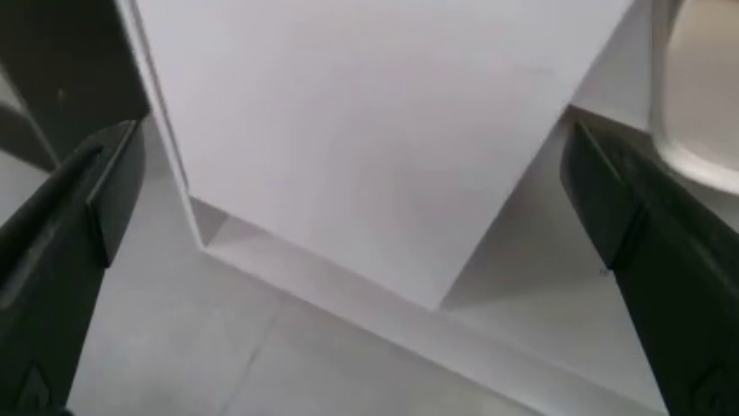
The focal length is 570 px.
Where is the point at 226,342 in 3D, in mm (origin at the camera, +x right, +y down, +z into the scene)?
(-171, 158, 675)

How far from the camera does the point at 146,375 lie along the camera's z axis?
65.1 centimetres

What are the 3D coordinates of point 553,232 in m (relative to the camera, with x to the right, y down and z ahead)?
(0.189, 0.024, 0.614)

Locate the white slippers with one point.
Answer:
(731, 75)

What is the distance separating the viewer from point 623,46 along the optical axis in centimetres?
39.8

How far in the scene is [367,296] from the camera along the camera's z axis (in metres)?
0.678

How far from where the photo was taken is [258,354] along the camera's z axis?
0.670 meters

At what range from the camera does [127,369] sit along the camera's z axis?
65.1 cm

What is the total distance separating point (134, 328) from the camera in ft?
2.221

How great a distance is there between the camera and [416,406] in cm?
64.2

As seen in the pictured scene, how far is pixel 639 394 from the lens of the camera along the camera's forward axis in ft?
1.767
